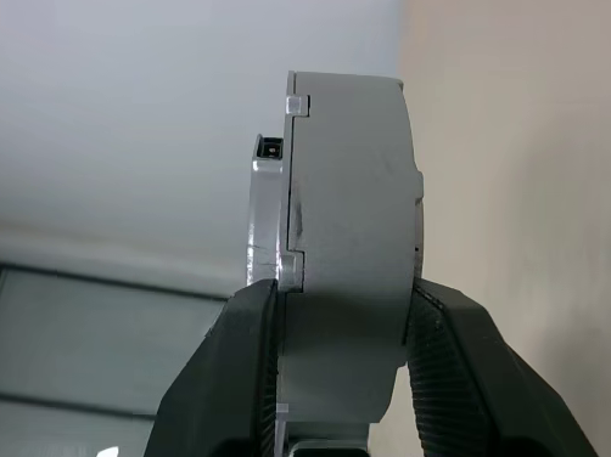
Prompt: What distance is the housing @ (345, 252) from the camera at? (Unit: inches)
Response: The housing @ (345, 252) lies at roughly 3.5 inches from the camera.

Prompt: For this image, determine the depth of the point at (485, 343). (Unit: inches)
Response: Along the camera's viewing axis, the point at (485, 343) is 2.8 inches out.

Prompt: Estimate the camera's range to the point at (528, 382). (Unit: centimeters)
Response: The point at (528, 382) lies at roughly 6.6 centimeters from the camera.

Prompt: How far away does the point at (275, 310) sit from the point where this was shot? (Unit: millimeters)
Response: The camera sees the point at (275, 310) at a depth of 83 millimeters.

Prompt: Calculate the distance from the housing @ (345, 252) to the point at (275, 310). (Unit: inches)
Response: Measured in 3D, the distance from the housing @ (345, 252) to the point at (275, 310) is 0.7 inches.

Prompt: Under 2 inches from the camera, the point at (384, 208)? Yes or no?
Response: no

